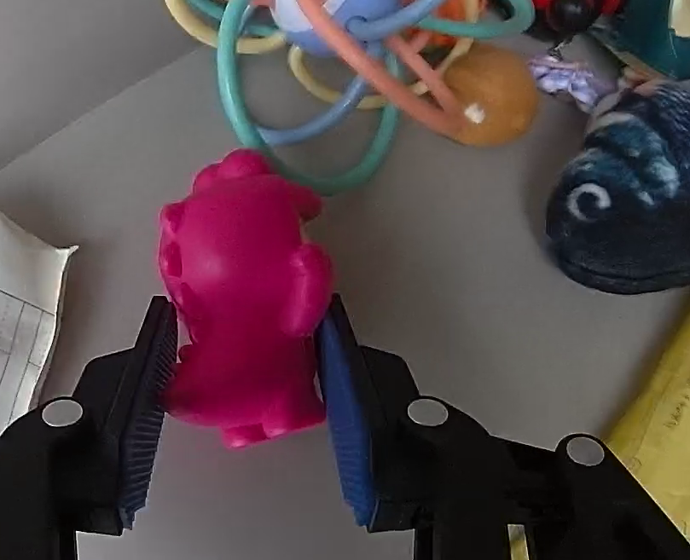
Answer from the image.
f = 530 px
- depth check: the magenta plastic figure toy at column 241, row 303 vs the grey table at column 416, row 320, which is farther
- The grey table.
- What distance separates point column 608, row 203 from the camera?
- Approx. 136 millimetres.
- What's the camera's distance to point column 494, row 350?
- Approx. 141 millimetres.
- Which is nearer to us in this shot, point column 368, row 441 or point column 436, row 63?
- Point column 368, row 441.
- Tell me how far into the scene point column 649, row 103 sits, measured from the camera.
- Approx. 143 millimetres.
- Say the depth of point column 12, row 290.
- Approx. 108 millimetres.
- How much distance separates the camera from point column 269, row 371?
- Approx. 106 millimetres.
